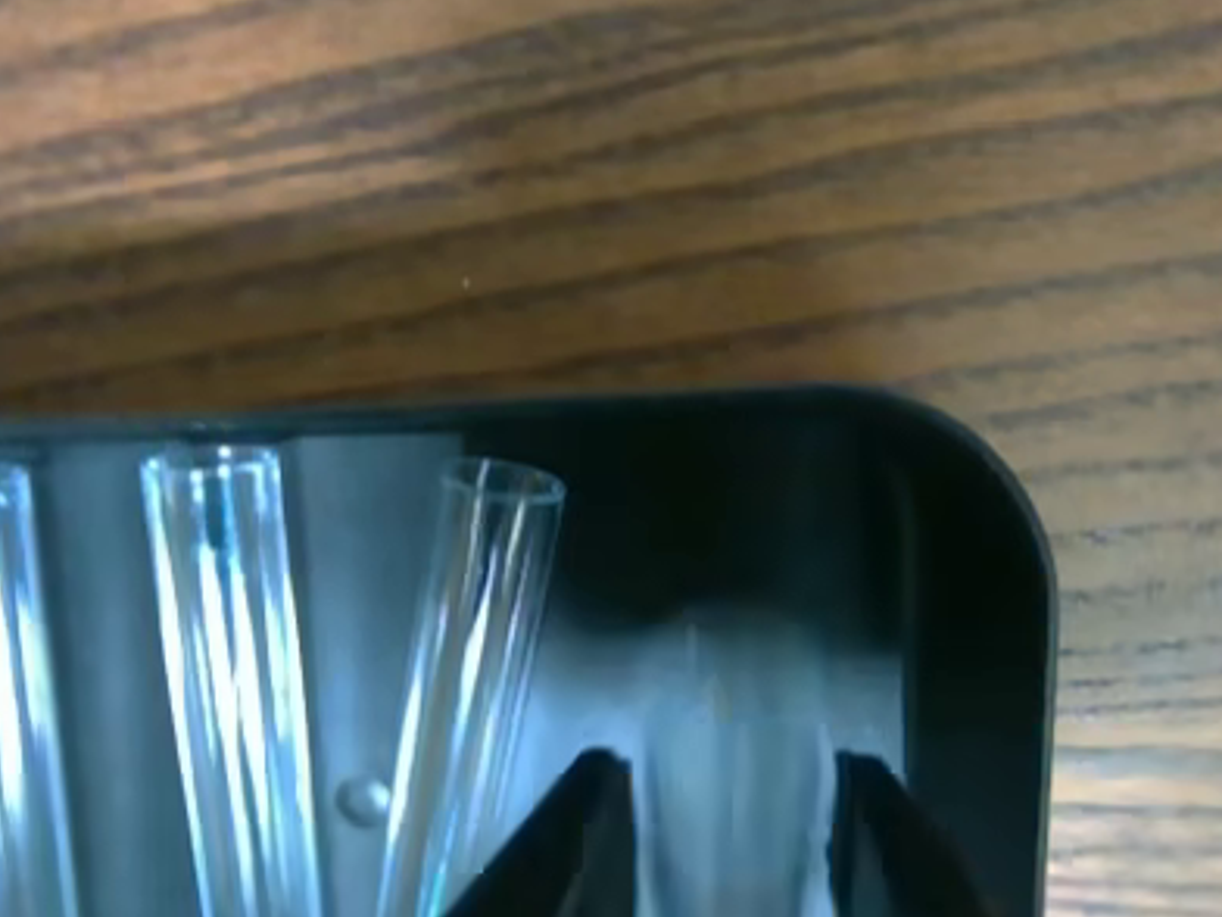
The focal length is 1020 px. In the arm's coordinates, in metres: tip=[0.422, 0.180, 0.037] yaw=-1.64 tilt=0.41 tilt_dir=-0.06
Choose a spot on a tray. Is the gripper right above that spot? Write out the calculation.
Tray: pixel (964, 644)
Going straight down, the gripper lands at: (763, 641)
Gap right in the picture ≈ 0.028 m
Gap up in the picture ≈ 0.000 m
Picture right, in the arm's axes = (cos(yaw), sin(yaw)) = (cos(-1.64), sin(-1.64)) = (-0.069, -0.998)
Picture up, in the arm's axes = (-sin(yaw), cos(yaw)) = (0.998, -0.069)
Move = gap right * picture right + gap up * picture up = 0.028 * (-0.069, -0.998) + 0.000 * (0.998, -0.069) = (-0.002, -0.028) m
Target = tip + move = (0.422, 0.180) + (-0.002, -0.028) = (0.420, 0.152) m
Length of the move = sqrt((-0.002)^2 + (-0.028)^2) = 0.028 m
Lined up (within 0.02 m)? 0.028 >= 0.02, so no
